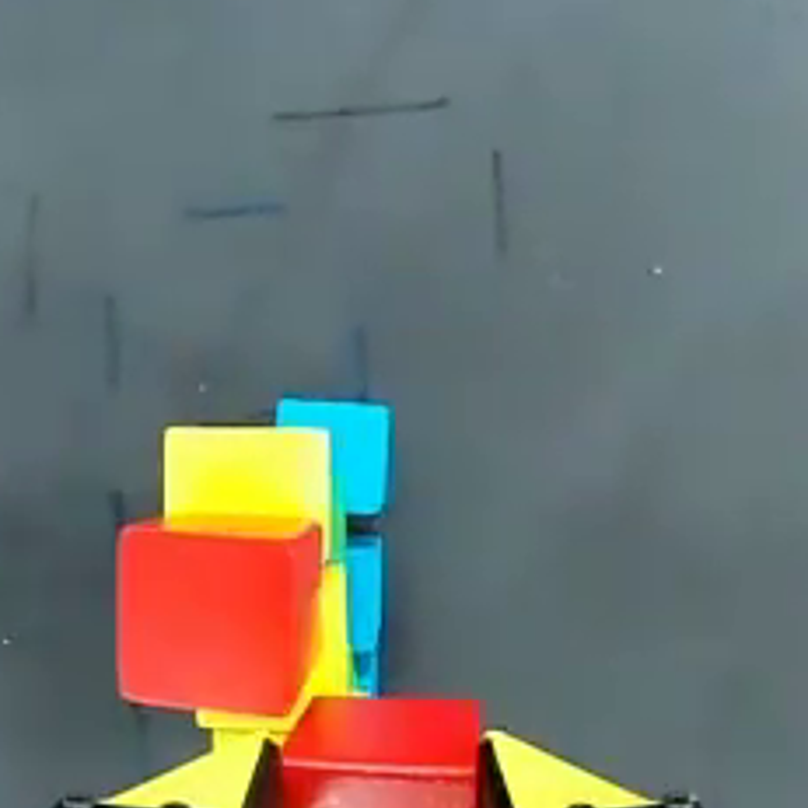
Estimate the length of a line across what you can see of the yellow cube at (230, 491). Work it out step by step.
Real span ≈ 3.3 cm
Endpoints: (166, 491), (330, 491)
Span in the image = 330 - 166 = 164 px
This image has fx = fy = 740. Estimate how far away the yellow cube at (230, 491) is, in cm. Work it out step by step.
Distance from the camera = focal length * real span / span in the image = 740 * 3.3 / 164 = 14.9 cm
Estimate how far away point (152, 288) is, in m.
0.233
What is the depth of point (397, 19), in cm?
22.5
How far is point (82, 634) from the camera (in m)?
0.238
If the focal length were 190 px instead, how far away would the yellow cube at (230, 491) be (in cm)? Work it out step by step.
Distance from the camera = focal length * real span / span in the image = 190 * 3.3 / 164 = 3.8 cm
